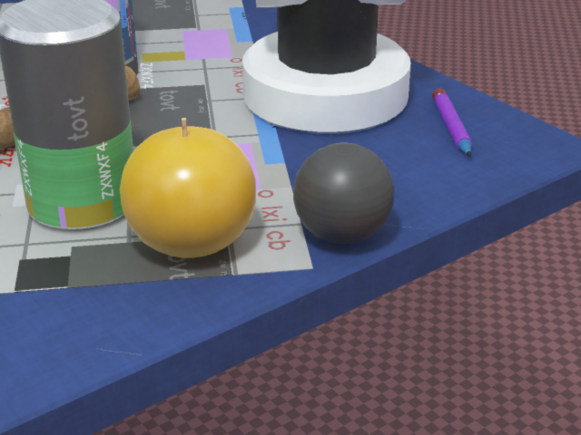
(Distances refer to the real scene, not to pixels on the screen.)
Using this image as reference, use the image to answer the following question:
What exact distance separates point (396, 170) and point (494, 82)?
5.346 feet

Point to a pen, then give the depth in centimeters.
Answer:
(452,121), 66.8 centimeters

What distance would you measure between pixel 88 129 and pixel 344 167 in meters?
0.141

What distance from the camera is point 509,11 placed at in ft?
8.401

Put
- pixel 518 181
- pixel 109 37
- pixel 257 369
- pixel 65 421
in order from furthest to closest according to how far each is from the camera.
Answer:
pixel 257 369 > pixel 518 181 > pixel 109 37 > pixel 65 421

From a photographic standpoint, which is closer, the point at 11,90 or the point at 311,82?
the point at 11,90

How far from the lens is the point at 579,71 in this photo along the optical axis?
88.18 inches

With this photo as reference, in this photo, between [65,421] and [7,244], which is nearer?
[65,421]

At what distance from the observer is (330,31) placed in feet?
2.147

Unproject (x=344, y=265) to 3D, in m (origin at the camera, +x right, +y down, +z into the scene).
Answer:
(0.030, 0.026, 0.543)

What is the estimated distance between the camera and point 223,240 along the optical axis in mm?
525

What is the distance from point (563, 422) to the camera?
1291 millimetres

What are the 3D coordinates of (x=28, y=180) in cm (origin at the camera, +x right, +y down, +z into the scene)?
(-14.9, -2.1, 55.9)

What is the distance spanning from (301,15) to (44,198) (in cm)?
21.5

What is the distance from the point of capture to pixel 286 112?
2.189 ft

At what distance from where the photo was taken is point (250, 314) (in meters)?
0.506

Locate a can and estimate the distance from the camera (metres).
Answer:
(68,109), 0.525 metres

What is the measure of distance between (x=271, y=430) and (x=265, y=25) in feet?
2.038

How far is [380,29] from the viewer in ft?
8.056
